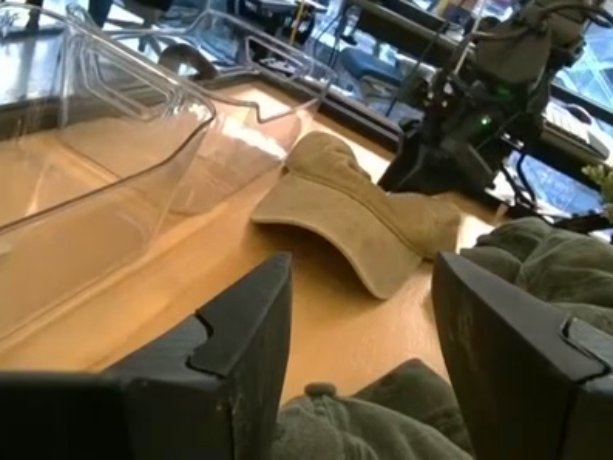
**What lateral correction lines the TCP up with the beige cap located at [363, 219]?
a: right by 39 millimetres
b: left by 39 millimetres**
a: right by 39 millimetres

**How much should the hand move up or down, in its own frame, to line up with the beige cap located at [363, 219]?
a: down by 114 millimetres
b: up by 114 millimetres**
a: down by 114 millimetres

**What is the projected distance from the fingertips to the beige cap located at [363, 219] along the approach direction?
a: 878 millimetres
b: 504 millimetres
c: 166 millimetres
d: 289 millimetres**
d: 289 millimetres

